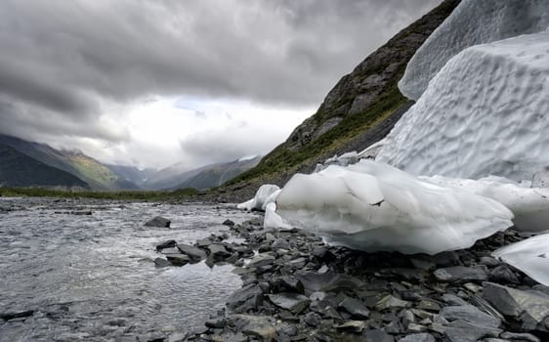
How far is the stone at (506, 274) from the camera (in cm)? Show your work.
Edges: (489, 275), (519, 277)
Real span ≈ 36.9 cm
Span in pixels = √((519 - 489)² + (277 - 275)²) = 30 px
Focal length ≈ 310 px
Depth = focal length × real span / span in pixels = 310 × 36.9 / 30 = 381.3 cm
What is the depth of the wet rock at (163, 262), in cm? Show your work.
Edges: (153, 262), (170, 262)
Real span ≈ 31.4 cm
Span in pixels = 170 - 153 = 17 px
Depth = focal length × real span / span in pixels = 310 × 31.4 / 17 = 572.6 cm
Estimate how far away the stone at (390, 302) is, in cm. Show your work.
Edges: (375, 306), (408, 302)
Real span ≈ 36.9 cm
Span in pixels = √((408 - 375)² + (306 - 302)²) = 33 px
Depth = focal length × real span / span in pixels = 310 × 36.9 / 33 = 346.6 cm
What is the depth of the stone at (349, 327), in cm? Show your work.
Edges: (336, 326), (366, 328)
Real span ≈ 29.2 cm
Span in pixels = √((366 - 336)² + (328 - 326)²) = 30 px
Depth = focal length × real span / span in pixels = 310 × 29.2 / 30 = 301.7 cm
